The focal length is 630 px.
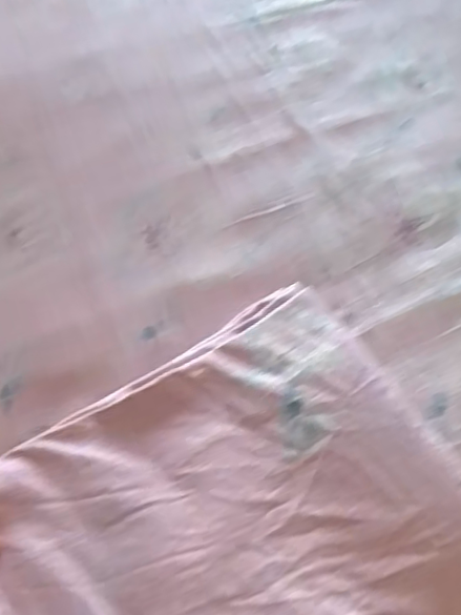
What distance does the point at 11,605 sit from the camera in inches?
20.14

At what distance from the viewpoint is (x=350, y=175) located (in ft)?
2.571

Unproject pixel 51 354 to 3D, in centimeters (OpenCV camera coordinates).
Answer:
(-17.8, 4.1, 70.1)

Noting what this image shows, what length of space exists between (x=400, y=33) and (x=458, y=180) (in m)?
0.310

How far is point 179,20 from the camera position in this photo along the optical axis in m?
0.983

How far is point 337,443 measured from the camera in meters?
0.580

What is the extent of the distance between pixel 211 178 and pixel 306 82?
218mm

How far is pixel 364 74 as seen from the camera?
2.853ft

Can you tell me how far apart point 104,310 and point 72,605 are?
28.7cm

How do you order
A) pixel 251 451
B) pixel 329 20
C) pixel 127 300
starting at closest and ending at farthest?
pixel 251 451 → pixel 127 300 → pixel 329 20

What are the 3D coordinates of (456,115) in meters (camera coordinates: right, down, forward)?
(0.316, -0.268, 0.822)

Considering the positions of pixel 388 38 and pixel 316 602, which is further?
pixel 388 38

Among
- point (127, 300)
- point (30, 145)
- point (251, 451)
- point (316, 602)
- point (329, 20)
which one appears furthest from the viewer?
point (329, 20)

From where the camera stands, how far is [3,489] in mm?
555

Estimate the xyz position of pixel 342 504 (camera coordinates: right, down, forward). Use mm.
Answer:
(97, 159, 560)

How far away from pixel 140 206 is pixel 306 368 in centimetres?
30.9

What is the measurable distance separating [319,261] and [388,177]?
154 mm

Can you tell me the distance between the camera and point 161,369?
635 mm

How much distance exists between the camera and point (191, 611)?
522 millimetres

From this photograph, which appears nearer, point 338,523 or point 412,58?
point 338,523

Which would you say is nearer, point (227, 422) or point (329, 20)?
point (227, 422)

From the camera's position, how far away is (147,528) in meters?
0.554

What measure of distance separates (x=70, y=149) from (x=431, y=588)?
64.5 centimetres
